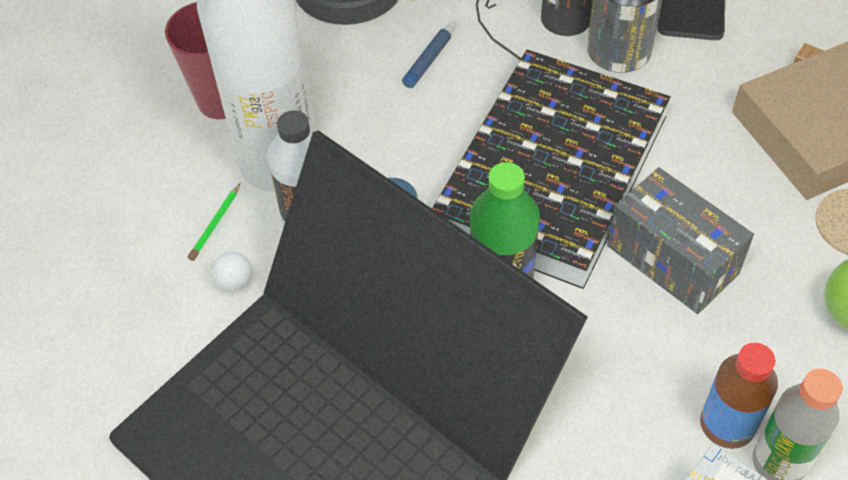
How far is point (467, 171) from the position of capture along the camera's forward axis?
3.809 feet

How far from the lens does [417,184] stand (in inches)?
47.08

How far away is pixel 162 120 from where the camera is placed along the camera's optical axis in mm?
1257

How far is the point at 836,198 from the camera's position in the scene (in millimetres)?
1165

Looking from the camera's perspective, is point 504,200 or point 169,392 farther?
point 169,392

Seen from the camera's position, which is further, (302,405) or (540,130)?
(540,130)

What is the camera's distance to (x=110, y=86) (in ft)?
4.23

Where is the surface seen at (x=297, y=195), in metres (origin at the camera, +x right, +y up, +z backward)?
(-0.118, 0.041, -1.049)

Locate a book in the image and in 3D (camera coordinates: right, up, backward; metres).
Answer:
(561,156), at (0.142, 0.086, -1.168)

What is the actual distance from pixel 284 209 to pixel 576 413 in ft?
1.15

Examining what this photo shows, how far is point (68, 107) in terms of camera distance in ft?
4.17

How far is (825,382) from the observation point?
88.9 centimetres

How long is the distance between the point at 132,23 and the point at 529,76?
48.2 centimetres

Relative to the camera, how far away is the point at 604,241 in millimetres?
1142

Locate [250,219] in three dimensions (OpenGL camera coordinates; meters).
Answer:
(-0.181, 0.021, -1.176)

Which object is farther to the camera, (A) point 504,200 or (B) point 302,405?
(B) point 302,405

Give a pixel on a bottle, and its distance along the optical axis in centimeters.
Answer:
(740, 396), 94.4 centimeters

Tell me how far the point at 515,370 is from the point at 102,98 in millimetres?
612

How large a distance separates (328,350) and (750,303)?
0.41 meters
